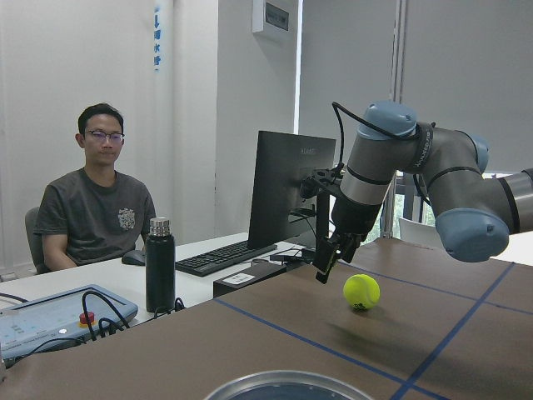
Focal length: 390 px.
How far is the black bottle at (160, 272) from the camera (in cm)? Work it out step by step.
Actual size ≈ 22.6 cm
Opposite edges: (160, 217), (160, 312)
Size in the image = 312 − 217 = 95 px
Distance from the camera = focal length × actual size / size in the image = 390 × 22.6 / 95 = 92.8 cm
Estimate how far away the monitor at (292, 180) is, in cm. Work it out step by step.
Actual size ≈ 31.5 cm
Opposite edges: (286, 239), (297, 135)
Size in the image = √((297 − 286)² + (239 − 135)²) = 105 px
Distance from the camera = focal length × actual size / size in the image = 390 × 31.5 / 105 = 117.0 cm
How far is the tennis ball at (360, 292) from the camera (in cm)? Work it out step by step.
Actual size ≈ 6.8 cm
Opposite edges: (349, 304), (374, 279)
Size in the image = √((374 − 349)² + (304 − 279)²) = 35 px
Distance from the camera = focal length × actual size / size in the image = 390 × 6.8 / 35 = 75.8 cm
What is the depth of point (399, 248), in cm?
120.3
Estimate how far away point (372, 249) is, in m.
1.182
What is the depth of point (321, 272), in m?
0.663
